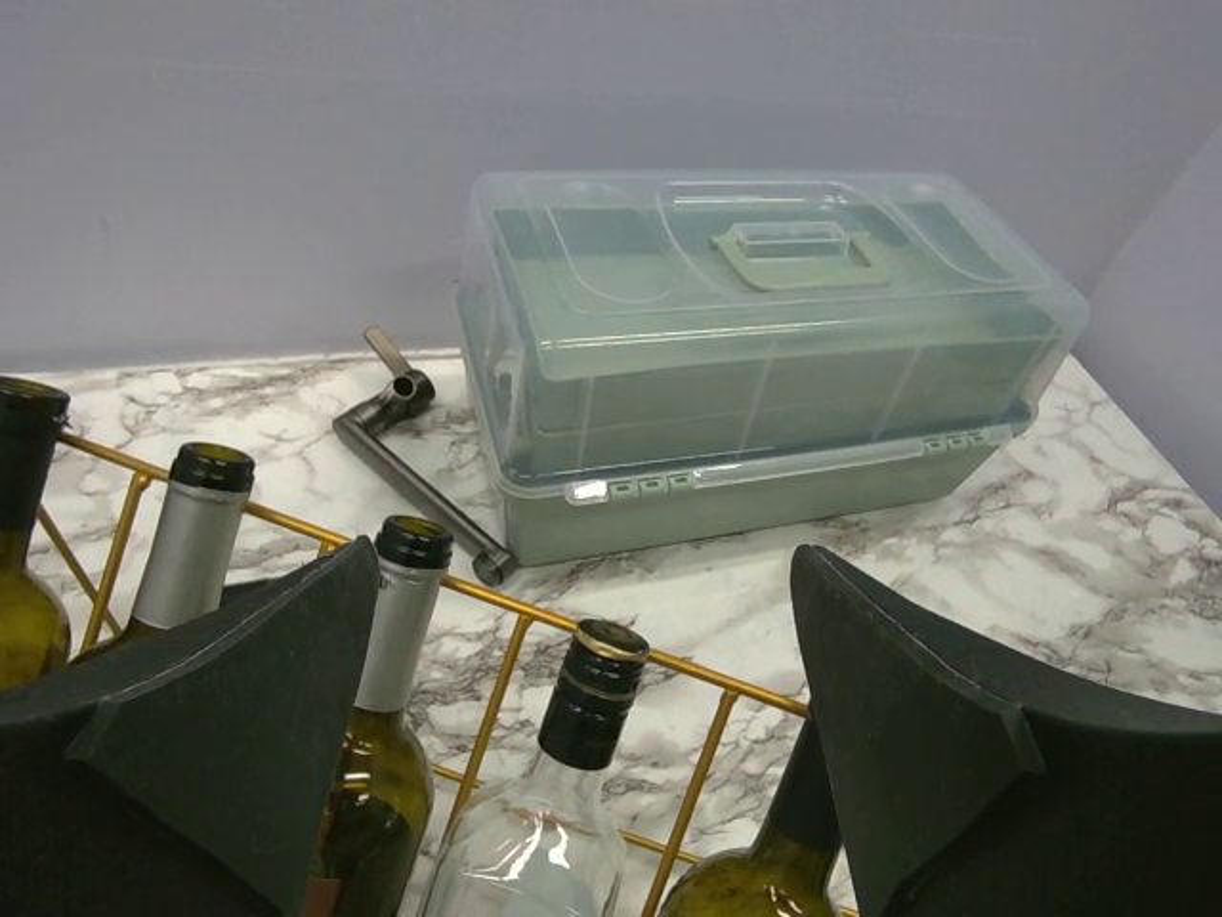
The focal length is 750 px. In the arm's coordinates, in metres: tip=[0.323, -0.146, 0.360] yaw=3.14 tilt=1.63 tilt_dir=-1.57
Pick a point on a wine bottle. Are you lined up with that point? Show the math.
Wine bottle: pixel (537, 849)
Where the gripper would land if lowered straight down: (521, 827)
Error right in the image ≈ 0.006 m
Error up in the image ≈ -0.006 m
Image right, in the arm's axes = (cos(yaw), sin(yaw)) = (cos(3.14), sin(3.14)) = (-1.000, 0.002)
Image up, in the arm's axes = (-sin(yaw), cos(yaw)) = (-0.002, -1.000)
Move = error right × image right + error up × image up = 0.006 × (-1.000, 0.002) + (-0.006) × (-0.002, -1.000) = (-0.006, 0.006) m
Target = tip + move = (0.323, -0.146) + (-0.006, 0.006) = (0.317, -0.140) m
Distance to move = √((-0.006)² + 0.006²) = 0.008 m
Lined up (within 0.02 m)? 0.008 < 0.02, so yes
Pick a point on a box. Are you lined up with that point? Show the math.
Box: pixel (707, 354)
Where the gripper would land if lowered straight down: (521, 827)
Error right in the image ≈ 0.084 m
Error up in the image ≈ 0.253 m
Image right, in the arm's axes = (cos(yaw), sin(yaw)) = (cos(3.14), sin(3.14)) = (-1.000, 0.002)
Image up, in the arm's axes = (-sin(yaw), cos(yaw)) = (-0.002, -1.000)
Move = error right × image right + error up × image up = 0.084 × (-1.000, 0.002) + 0.253 × (-0.002, -1.000) = (-0.085, -0.253) m
Target = tip + move = (0.323, -0.146) + (-0.085, -0.253) = (0.238, -0.399) m
Distance to move = √((-0.085)² + (-0.253)²) = 0.267 m
Lined up (within 0.02 m)? 0.267 ≥ 0.02, so no
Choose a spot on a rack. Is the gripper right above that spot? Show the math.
Rack: pixel (146, 476)
Where the gripper would land if lowered straight down: (521, 827)
Error right in the image ≈ -0.165 m
Error up in the image ≈ 0.119 m
Image right, in the arm's axes = (cos(yaw), sin(yaw)) = (cos(3.14), sin(3.14)) = (-1.000, 0.002)
Image up, in the arm's axes = (-sin(yaw), cos(yaw)) = (-0.002, -1.000)
Move = error right × image right + error up × image up = -0.165 × (-1.000, 0.002) + 0.119 × (-0.002, -1.000) = (0.165, -0.119) m
Target = tip + move = (0.323, -0.146) + (0.165, -0.119) = (0.488, -0.265) m
Distance to move = √(0.165² + (-0.119)²) = 0.203 m
Lined up (within 0.02 m)? 0.203 ≥ 0.02, so no
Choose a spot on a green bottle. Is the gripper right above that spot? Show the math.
Green bottle: pixel (778, 877)
Where the gripper would land if lowered straight down: (521, 827)
Error right in the image ≈ 0.091 m
Error up in the image ≈ -0.014 m
Image right, in the arm's axes = (cos(yaw), sin(yaw)) = (cos(3.14), sin(3.14)) = (-1.000, 0.002)
Image up, in the arm's axes = (-sin(yaw), cos(yaw)) = (-0.002, -1.000)
Move = error right × image right + error up × image up = 0.091 × (-1.000, 0.002) + (-0.014) × (-0.002, -1.000) = (-0.091, 0.014) m
Target = tip + move = (0.323, -0.146) + (-0.091, 0.014) = (0.232, -0.132) m
Distance to move = √((-0.091)² + 0.014²) = 0.092 m
Lined up (within 0.02 m)? 0.092 ≥ 0.02, so no
